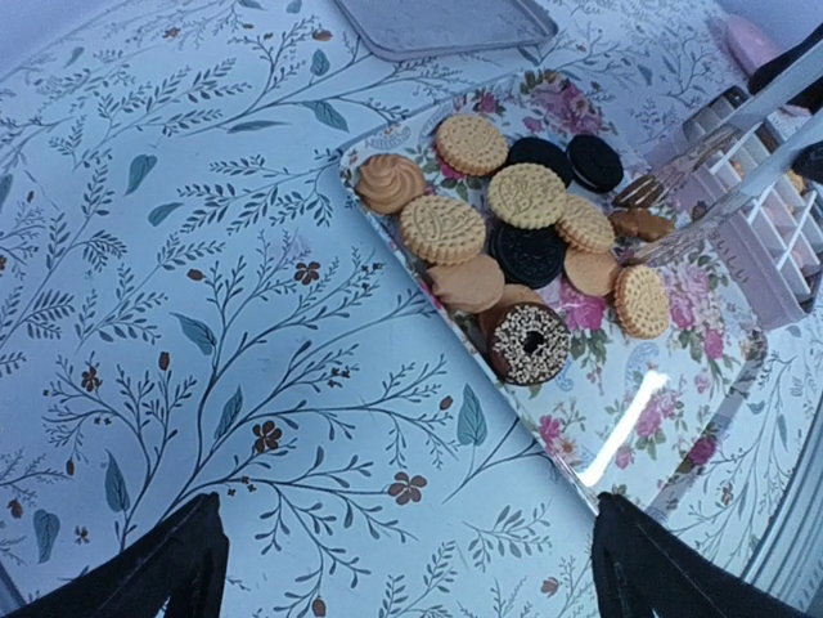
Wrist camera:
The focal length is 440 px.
object width the brown cookie at pixel <470, 286> ... 0.03 m
